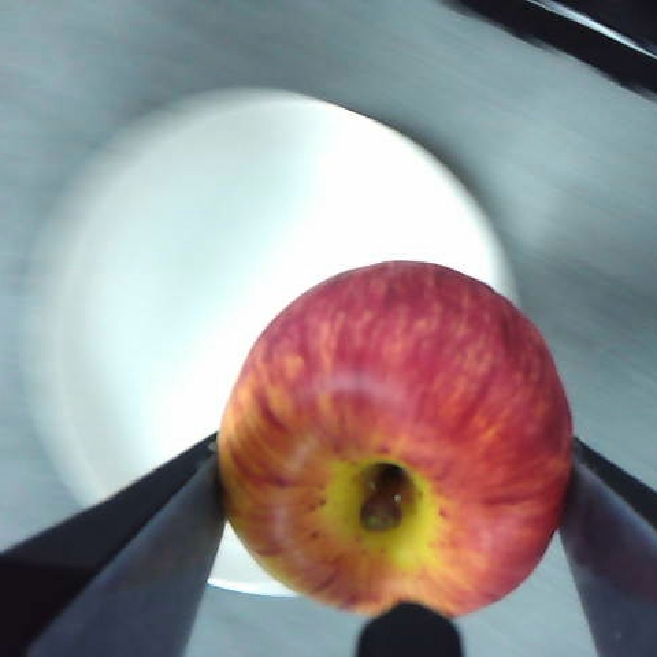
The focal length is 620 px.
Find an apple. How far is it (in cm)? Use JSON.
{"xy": [396, 431], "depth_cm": 10.0}
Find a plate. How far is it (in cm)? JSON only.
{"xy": [237, 197], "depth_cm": 28.1}
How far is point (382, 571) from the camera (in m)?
0.114
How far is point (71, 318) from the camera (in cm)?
28.3
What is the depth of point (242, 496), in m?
0.110
